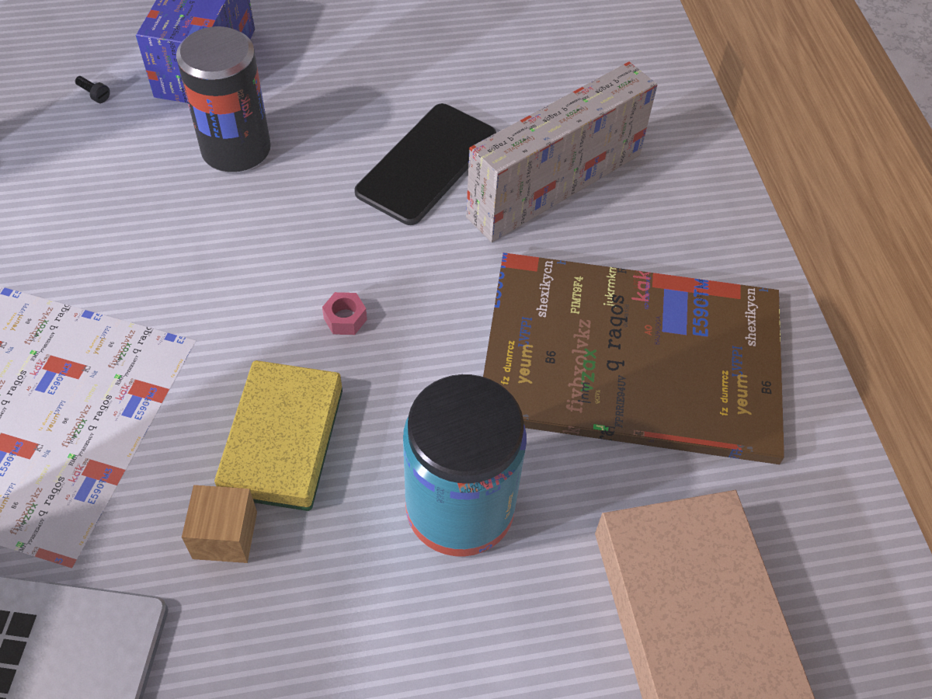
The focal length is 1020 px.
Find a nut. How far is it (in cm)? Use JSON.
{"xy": [344, 304], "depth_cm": 86.9}
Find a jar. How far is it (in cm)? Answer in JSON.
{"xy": [463, 464], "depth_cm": 64.8}
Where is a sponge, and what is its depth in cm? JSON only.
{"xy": [281, 434], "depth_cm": 77.7}
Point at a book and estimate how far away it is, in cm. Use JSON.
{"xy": [640, 357], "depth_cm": 84.3}
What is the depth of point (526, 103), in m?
1.023
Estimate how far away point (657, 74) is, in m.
1.054
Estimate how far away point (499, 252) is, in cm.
91.6
